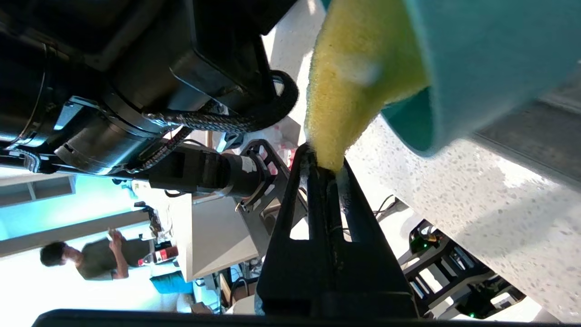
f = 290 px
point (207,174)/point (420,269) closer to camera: Point (207,174).
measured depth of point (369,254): 0.079 meters.
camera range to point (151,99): 0.157 meters.
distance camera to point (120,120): 0.167 meters.
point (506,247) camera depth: 0.253 meters.
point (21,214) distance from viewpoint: 4.159 meters.
